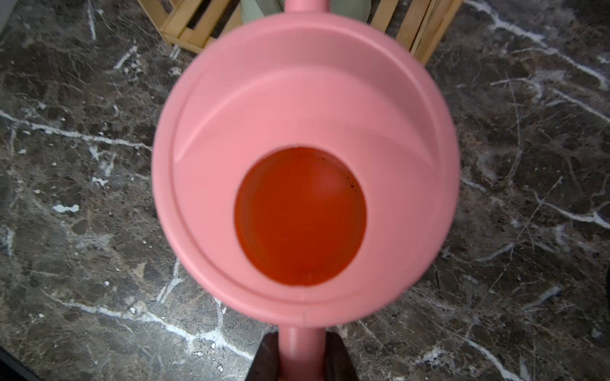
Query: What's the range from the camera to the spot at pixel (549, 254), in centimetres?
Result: 24.8 centimetres.
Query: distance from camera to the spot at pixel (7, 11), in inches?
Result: 13.1 inches.
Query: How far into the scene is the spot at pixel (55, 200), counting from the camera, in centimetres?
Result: 27.0 centimetres.
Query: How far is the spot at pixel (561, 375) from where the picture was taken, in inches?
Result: 8.8 inches.
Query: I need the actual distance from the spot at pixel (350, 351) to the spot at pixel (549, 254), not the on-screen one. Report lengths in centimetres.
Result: 21.8 centimetres.
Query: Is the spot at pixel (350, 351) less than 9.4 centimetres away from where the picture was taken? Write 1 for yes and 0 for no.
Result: 0
